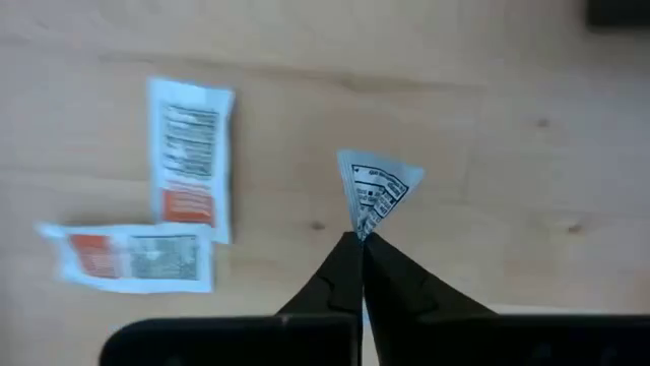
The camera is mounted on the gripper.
Planning a pinch grasp on the white packet at pixel [190, 108]: how wide is it in mm? Digits only.
=> 29
Give the true size of the white packet at pixel [190, 108] along its longest axis. [mm] Digits only.
=> 51
